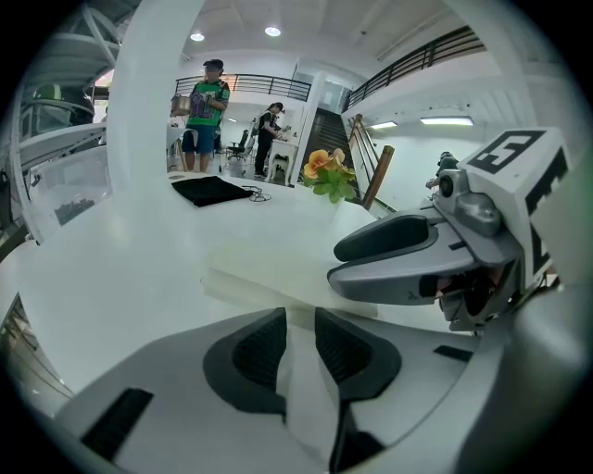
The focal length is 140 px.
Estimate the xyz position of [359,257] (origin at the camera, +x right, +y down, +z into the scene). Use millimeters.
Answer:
(64, 20, 140)

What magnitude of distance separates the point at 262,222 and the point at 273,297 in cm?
14.5

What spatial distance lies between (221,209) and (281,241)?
0.448ft

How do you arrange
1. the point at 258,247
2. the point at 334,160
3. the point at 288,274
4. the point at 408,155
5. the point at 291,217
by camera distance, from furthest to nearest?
the point at 408,155
the point at 291,217
the point at 334,160
the point at 258,247
the point at 288,274

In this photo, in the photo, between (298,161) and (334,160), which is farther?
(298,161)

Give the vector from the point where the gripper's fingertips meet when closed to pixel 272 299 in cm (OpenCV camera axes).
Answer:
(-3.2, 0.3, 1.4)

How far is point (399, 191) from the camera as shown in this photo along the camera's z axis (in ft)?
9.687

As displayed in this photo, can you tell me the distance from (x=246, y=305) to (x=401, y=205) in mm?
3855

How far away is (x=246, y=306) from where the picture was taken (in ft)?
0.365

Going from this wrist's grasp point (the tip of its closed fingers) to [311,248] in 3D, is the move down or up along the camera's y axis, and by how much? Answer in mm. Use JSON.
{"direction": "up", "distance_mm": 39}

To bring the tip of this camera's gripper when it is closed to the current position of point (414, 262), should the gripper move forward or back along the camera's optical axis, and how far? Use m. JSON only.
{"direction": "back", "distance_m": 0.036}

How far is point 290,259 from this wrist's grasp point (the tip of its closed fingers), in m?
0.072

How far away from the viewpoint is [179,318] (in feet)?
0.273

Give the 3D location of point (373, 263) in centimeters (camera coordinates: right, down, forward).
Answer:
(5.5, 1.8, 9.4)

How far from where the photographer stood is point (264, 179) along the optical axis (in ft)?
8.390

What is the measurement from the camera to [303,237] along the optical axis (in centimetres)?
22.7

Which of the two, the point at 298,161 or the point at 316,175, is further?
the point at 298,161

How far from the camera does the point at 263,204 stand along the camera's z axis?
0.307 metres

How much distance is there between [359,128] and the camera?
3.162 meters

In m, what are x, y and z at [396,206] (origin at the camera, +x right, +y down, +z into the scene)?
(2.441, -0.805, 3.047)

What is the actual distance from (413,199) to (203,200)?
12.179 ft

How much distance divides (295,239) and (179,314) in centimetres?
17.2

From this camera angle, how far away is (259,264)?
0.156 meters

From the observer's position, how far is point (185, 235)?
0.528 feet

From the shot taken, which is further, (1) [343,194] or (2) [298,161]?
(2) [298,161]

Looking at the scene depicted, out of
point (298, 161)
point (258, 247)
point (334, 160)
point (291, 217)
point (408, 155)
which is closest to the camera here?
point (258, 247)

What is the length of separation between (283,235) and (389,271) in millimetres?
162
